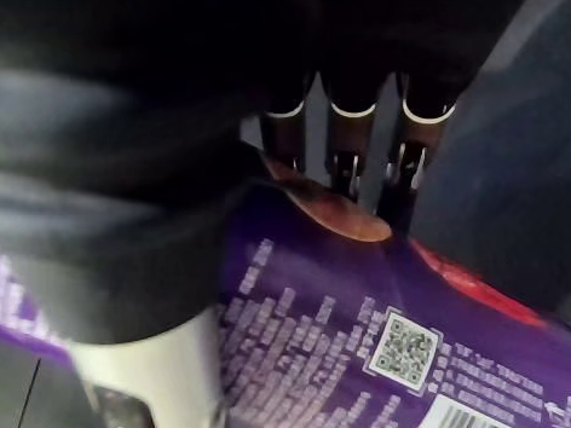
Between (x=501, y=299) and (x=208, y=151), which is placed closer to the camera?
(x=208, y=151)

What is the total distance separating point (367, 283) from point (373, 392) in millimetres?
23

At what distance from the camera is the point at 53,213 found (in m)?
0.048

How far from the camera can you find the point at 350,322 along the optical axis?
0.245 feet

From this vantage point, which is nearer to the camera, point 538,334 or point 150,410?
point 150,410

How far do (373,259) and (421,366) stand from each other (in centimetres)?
2.6

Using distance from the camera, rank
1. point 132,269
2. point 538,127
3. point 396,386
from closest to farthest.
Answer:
point 132,269, point 396,386, point 538,127

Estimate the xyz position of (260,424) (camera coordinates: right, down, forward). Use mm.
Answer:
(-6, 48, 79)

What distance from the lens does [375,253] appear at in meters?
0.084

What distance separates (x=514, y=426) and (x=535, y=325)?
0.091 feet

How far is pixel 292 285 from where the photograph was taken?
74 millimetres

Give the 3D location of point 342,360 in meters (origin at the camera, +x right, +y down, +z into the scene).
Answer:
(0.012, 0.031, 0.074)

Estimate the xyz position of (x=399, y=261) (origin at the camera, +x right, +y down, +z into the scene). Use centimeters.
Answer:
(2.7, 1.1, 8.6)

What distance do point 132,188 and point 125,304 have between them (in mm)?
19

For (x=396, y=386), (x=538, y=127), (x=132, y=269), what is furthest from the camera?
(x=538, y=127)

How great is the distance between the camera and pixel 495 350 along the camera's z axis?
0.083 metres

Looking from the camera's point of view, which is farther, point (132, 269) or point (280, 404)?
point (280, 404)

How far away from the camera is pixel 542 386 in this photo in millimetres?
84

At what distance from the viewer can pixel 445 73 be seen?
86 millimetres

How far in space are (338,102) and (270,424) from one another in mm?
82

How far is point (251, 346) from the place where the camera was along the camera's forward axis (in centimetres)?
7.6

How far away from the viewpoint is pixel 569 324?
0.104m
